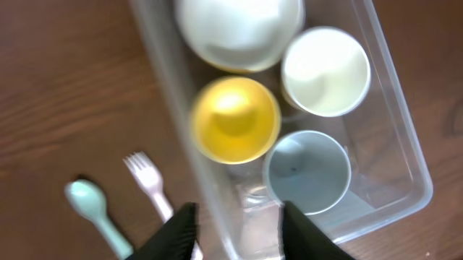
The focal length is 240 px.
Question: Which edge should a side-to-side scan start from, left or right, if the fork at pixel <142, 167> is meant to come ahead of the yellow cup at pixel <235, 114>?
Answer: left

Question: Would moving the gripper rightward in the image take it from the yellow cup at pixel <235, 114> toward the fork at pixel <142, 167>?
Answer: no

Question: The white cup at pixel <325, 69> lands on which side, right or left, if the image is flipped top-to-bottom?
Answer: right

